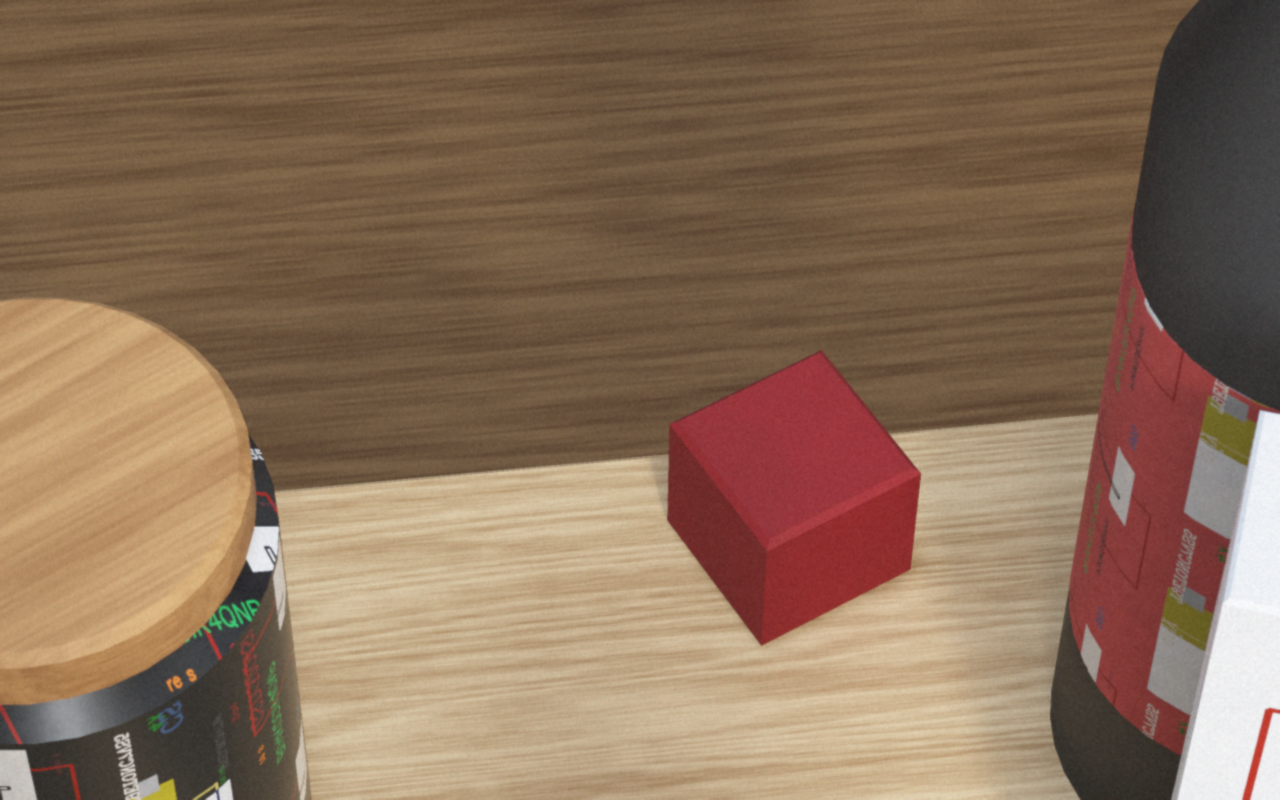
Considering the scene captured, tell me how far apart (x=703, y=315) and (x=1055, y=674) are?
925 mm

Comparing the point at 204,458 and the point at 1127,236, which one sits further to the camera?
the point at 1127,236

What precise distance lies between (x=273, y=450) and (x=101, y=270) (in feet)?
0.422

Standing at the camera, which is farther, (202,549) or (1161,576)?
(1161,576)

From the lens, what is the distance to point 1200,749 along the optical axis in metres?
0.598

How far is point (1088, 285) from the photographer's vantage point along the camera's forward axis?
1.698m

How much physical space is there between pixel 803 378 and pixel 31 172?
100.8 cm

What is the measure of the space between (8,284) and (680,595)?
0.952 meters

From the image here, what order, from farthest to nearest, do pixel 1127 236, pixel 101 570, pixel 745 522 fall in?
pixel 1127 236
pixel 745 522
pixel 101 570

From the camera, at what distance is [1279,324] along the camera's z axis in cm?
61.7

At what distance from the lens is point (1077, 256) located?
1.708m

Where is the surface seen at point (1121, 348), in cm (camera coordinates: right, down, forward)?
(8.4, -0.9, 66.8)

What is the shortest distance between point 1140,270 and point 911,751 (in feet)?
0.511

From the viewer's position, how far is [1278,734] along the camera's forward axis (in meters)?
0.589

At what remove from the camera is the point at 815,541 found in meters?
0.763

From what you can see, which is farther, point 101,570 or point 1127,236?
point 1127,236

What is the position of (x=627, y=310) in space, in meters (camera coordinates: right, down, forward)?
(-0.006, -0.040, 1.688)

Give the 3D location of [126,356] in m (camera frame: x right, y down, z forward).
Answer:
(-0.090, -0.008, 0.668)

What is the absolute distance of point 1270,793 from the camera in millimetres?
602

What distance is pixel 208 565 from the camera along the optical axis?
0.642m

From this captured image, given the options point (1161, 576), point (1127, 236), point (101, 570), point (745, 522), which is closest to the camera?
point (101, 570)

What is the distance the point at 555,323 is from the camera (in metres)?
1.683

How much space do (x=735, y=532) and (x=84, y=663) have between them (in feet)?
0.571
